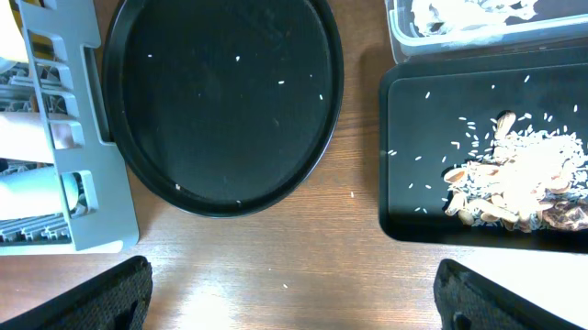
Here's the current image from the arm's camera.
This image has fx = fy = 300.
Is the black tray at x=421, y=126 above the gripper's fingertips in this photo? Yes.
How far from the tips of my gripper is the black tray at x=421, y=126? That's about 0.296 m.
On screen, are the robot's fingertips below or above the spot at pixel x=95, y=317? In the picture, the robot's fingertips are above the spot at pixel x=95, y=317.
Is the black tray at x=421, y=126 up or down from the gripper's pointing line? You'd move down.
